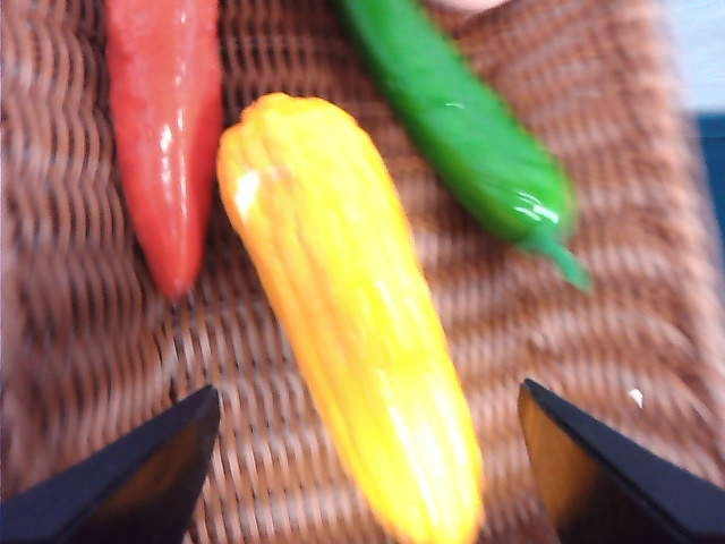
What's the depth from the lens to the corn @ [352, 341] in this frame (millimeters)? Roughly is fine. 139 mm from the camera.
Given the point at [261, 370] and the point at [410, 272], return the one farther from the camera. The point at [261, 370] is further away.
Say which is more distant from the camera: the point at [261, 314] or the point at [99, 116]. The point at [261, 314] is further.
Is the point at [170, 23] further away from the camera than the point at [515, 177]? No.
